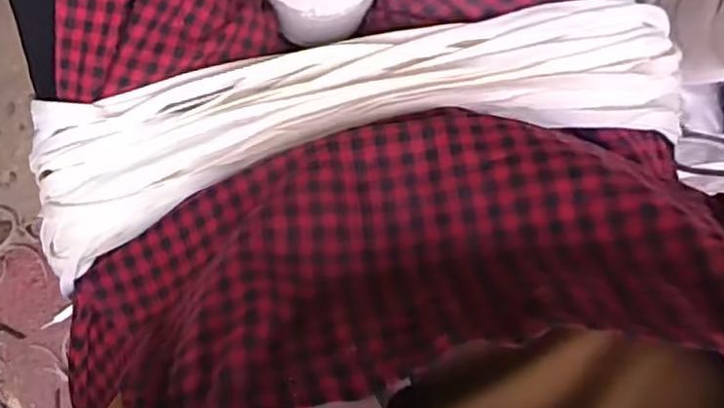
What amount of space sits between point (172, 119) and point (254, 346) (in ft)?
0.524

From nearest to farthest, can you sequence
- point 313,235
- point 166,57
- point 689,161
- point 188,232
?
1. point 313,235
2. point 188,232
3. point 166,57
4. point 689,161

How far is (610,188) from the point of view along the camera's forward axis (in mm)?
282

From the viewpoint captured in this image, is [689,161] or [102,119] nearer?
[102,119]

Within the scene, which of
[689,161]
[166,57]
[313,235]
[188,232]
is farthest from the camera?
[689,161]

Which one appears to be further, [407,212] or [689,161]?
[689,161]

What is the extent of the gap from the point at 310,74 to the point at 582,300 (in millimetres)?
184

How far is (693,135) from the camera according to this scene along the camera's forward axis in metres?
0.769

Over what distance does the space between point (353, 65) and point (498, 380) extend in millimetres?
193

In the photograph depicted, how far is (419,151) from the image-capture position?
1.000 feet

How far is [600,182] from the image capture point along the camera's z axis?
0.934 ft

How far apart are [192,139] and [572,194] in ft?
0.593

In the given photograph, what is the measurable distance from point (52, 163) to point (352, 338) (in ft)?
0.721

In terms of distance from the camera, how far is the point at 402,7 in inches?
15.29

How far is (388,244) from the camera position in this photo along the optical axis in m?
0.287

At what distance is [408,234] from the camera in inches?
11.37

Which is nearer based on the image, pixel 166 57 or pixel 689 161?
pixel 166 57

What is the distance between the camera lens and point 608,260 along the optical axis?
0.881 feet

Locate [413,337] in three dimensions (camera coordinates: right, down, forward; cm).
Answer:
(1.6, 4.5, 23.8)

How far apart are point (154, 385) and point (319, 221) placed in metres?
0.092

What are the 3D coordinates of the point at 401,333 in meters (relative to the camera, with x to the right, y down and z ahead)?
(0.012, 0.044, 0.239)

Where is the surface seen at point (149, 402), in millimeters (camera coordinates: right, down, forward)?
(-76, 70, 235)

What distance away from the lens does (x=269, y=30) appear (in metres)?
0.389
